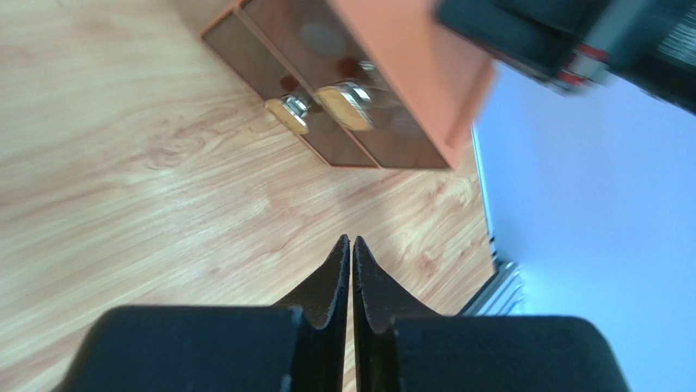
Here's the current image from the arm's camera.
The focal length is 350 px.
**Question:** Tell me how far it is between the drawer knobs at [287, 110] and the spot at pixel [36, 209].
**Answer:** Around 17.2 cm.

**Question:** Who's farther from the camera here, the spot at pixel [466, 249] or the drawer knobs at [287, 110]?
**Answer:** The spot at pixel [466, 249] lies farther out.

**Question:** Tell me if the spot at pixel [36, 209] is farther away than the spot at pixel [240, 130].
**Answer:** nope

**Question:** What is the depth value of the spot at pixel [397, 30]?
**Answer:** Close to 20.6 cm.

